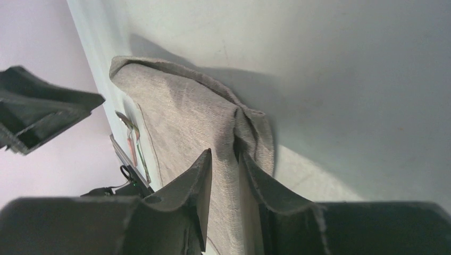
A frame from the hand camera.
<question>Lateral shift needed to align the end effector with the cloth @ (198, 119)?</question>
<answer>left: 2.0 centimeters</answer>
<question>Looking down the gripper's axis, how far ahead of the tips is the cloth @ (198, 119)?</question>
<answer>approx. 2.9 centimeters</answer>
